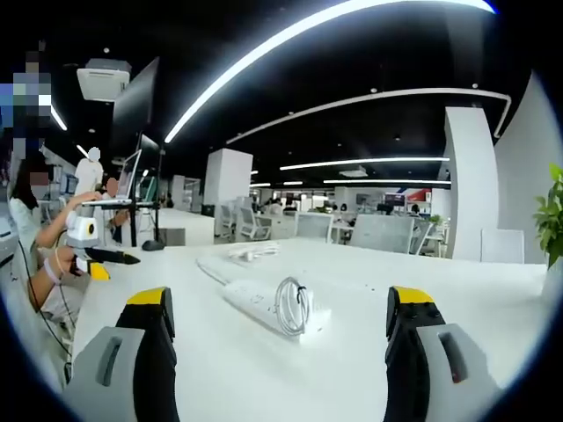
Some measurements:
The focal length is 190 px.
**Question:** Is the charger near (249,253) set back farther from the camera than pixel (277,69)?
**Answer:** no

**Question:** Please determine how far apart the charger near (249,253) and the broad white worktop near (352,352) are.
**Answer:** Looks like 48.3 cm.

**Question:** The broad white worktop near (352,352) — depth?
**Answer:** Somewhere near 18.3 cm.

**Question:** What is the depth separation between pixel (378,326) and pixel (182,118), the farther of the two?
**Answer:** 277.4 cm, approximately.

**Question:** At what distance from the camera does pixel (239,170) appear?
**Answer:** Roughly 469.5 cm from the viewpoint.

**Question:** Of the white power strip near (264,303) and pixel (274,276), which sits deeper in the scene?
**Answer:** It's pixel (274,276).

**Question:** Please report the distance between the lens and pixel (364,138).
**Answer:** The camera is 334.5 cm from pixel (364,138).

